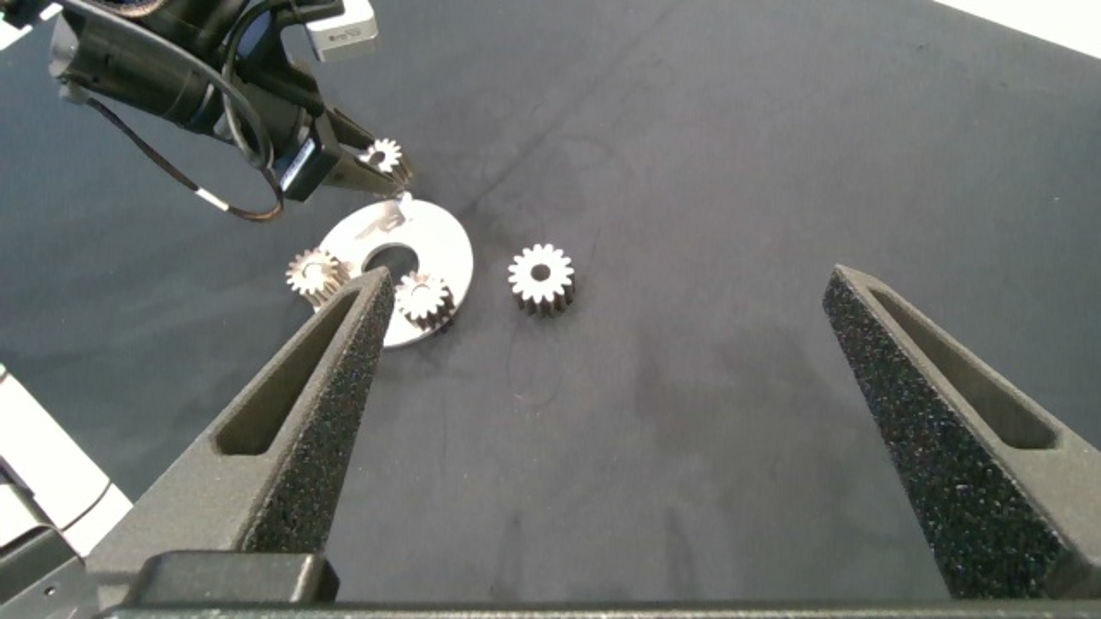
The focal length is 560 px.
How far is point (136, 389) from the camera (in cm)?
45.6
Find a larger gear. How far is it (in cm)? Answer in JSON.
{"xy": [541, 277], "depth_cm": 44.1}
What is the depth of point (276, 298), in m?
0.479
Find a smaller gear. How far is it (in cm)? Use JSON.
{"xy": [422, 293], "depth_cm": 44.1}
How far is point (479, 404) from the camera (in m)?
0.425
